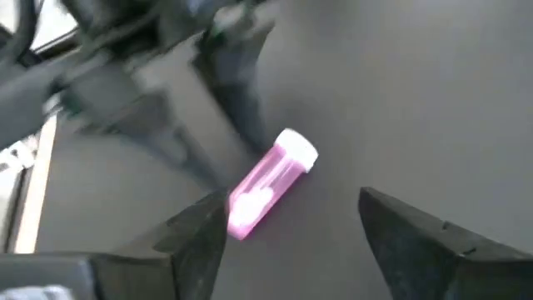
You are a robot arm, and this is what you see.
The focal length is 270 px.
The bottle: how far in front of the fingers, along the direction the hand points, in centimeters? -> 4.8cm.
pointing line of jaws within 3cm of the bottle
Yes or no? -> Yes.
